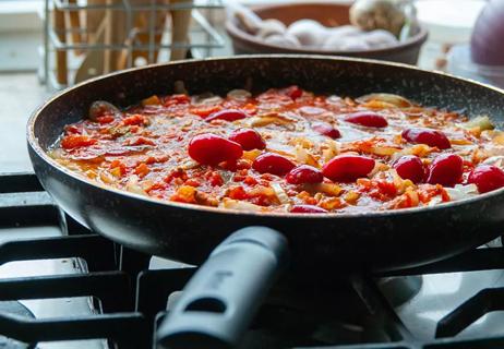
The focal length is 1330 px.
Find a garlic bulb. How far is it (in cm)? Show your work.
Position in the image: (308, 32)
Edge pixels: (288, 27), (325, 36)
Size in pixels = √((325 - 288)² + (36 - 27)²) = 38 px
Real size ≈ 3.3 cm
Distance = focal length · real size / size in pixels = 1330 · 3.3 / 38 = 115.5 cm
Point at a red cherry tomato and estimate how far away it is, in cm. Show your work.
Position in the image: (213, 149)
Edge pixels: (189, 147), (242, 152)
Size in pixels = √((242 - 189)² + (152 - 147)²) = 53 px
Real size ≈ 3.3 cm
Distance = focal length · real size / size in pixels = 1330 · 3.3 / 53 = 82.8 cm
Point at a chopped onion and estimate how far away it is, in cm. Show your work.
Position in the image: (386, 99)
Edge pixels: (357, 98), (411, 104)
Size in pixels = √((411 - 357)² + (104 - 98)²) = 54 px
Real size ≈ 3.9 cm
Distance = focal length · real size / size in pixels = 1330 · 3.9 / 54 = 96.1 cm
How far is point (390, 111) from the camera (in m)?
0.93
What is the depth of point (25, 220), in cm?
87.0
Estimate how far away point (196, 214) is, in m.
0.69
